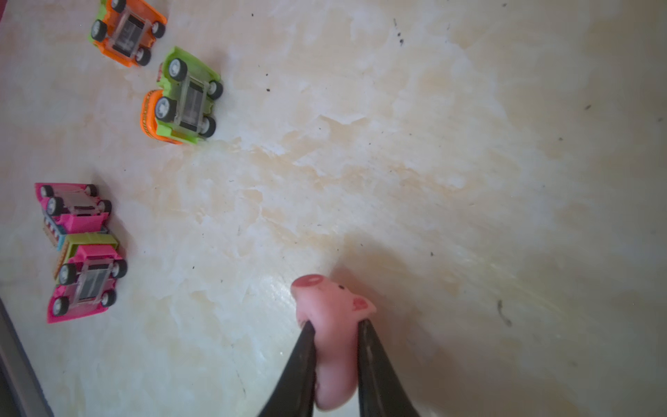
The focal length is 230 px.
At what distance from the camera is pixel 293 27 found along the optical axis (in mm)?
138

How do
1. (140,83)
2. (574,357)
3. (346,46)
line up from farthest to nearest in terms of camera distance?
(140,83), (346,46), (574,357)

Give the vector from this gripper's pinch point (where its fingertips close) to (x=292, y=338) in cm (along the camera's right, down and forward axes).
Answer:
(-2.2, 1.9, 2.8)

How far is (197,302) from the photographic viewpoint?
0.148 meters

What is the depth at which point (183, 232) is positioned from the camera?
0.157 meters

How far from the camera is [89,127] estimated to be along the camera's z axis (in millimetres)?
209

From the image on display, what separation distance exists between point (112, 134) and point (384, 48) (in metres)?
0.228

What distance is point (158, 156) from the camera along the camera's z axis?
0.565 feet

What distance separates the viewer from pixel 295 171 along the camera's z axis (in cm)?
13.0

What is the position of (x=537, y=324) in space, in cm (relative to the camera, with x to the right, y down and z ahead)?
(7.5, 4.4, 8.7)

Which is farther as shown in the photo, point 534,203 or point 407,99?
point 407,99

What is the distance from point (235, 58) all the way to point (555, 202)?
18.5 cm

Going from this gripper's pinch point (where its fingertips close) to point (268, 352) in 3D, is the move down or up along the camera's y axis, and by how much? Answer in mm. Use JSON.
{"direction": "down", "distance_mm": 28}

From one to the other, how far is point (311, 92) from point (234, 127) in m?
0.055

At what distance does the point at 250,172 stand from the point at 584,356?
165mm

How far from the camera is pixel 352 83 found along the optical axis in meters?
0.122

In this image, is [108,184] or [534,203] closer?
[534,203]

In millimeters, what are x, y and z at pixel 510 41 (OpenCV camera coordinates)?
(73, -62, 98)

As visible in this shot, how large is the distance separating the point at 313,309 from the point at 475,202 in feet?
0.253

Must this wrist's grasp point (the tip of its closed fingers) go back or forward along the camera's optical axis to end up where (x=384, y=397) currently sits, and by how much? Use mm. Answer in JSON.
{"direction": "back", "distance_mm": 36}

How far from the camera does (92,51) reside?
0.218 m

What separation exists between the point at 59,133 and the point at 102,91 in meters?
0.072

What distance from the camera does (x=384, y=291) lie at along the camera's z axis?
0.108m

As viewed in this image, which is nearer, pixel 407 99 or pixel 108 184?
pixel 407 99

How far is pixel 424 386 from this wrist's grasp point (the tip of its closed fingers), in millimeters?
46

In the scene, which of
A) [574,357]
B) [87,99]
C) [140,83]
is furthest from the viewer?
[87,99]

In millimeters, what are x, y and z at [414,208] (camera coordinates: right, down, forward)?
(36, 4, 106)
